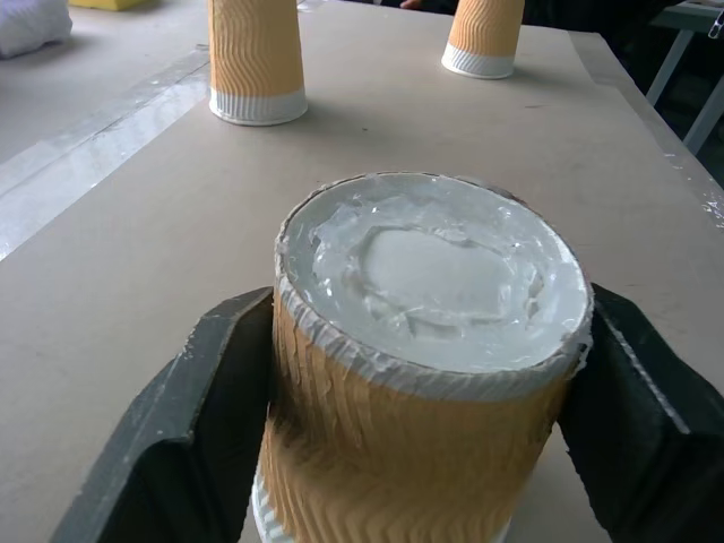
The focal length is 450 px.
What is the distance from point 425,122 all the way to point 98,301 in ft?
0.79

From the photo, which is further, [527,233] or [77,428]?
[77,428]

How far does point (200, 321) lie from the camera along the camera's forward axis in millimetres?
78

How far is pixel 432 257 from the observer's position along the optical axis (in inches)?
3.21

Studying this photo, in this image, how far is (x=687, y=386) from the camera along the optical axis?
61 mm

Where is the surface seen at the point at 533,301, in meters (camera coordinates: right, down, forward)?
(0.029, 0.005, 0.076)

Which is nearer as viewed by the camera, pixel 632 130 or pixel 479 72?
pixel 632 130

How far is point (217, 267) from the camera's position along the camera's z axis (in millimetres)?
185

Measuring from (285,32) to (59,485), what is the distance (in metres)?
0.26

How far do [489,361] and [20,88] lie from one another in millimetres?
386

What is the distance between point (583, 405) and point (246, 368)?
0.193 ft

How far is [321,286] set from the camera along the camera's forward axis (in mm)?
73

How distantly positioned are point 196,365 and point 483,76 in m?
0.41

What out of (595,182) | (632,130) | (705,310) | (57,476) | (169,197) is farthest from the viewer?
(632,130)

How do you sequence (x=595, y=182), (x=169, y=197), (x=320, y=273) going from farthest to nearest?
(x=595, y=182) → (x=169, y=197) → (x=320, y=273)

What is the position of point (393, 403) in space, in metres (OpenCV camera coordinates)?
(0.004, 0.018, 0.064)

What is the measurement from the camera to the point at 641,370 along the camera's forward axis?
6.4 cm

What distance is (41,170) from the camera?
0.768 ft

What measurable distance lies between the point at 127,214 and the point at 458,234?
18.0 cm

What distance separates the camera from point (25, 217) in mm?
201

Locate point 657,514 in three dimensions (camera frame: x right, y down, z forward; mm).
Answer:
(41, 34, 62)

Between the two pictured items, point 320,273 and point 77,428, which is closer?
point 320,273

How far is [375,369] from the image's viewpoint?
6.3 centimetres
